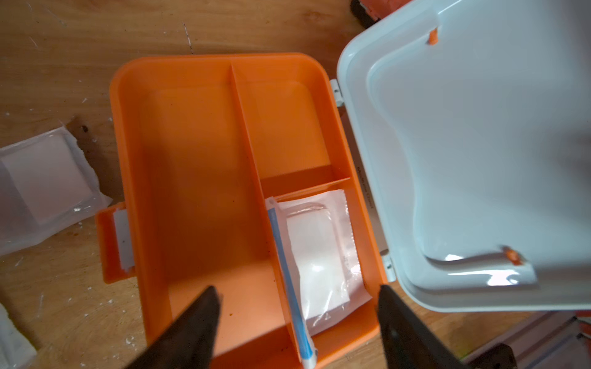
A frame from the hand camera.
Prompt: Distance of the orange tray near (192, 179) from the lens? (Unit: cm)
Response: 15.6

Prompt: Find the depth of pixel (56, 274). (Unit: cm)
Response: 20.1

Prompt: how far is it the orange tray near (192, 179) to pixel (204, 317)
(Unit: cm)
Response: 9.9

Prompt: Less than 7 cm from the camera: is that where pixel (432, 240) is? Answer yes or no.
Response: No

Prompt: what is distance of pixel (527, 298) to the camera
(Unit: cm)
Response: 13.5

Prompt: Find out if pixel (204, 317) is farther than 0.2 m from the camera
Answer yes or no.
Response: No

